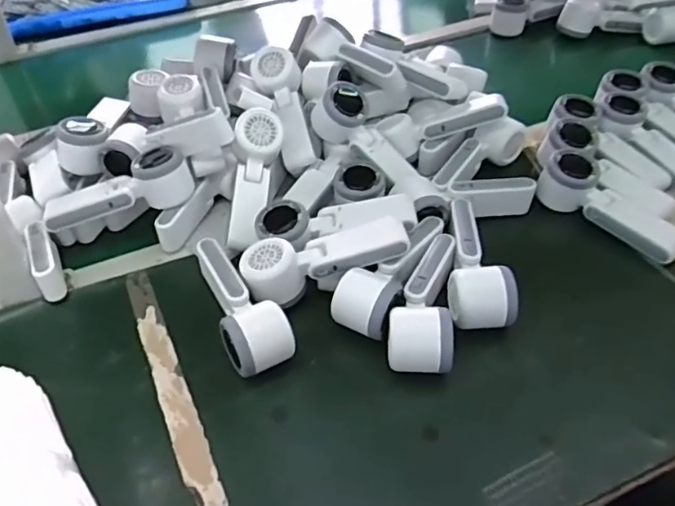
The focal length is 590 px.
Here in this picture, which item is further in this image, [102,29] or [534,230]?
[102,29]

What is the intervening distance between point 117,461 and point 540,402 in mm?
370

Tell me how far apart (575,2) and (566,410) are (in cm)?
75.9

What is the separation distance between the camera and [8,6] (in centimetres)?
113.4

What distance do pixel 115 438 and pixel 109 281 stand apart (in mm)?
189

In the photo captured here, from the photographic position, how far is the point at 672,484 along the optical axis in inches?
41.00

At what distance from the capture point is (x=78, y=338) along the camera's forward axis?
1.900 ft

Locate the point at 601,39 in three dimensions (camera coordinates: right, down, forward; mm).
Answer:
(451, -365, 1028)

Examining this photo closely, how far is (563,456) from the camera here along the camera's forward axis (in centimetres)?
48.8

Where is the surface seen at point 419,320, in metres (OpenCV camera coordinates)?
(0.073, 0.060, 0.526)

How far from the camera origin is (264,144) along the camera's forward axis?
66.3 centimetres

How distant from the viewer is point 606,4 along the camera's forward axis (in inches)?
40.38

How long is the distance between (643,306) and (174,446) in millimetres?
487

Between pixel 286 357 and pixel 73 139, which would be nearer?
pixel 286 357

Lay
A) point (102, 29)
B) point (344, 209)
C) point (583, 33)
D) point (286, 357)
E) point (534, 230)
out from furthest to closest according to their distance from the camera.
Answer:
1. point (102, 29)
2. point (583, 33)
3. point (534, 230)
4. point (344, 209)
5. point (286, 357)

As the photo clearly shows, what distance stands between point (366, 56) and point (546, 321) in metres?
0.38

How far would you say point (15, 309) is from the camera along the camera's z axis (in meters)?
0.59

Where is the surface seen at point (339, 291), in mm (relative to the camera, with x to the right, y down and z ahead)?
(1, 37, 560)

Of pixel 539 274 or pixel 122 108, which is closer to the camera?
pixel 539 274

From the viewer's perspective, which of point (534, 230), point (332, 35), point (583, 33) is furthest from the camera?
point (583, 33)

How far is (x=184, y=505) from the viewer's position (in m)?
0.46

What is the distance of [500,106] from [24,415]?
595 millimetres

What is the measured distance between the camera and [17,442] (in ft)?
1.50
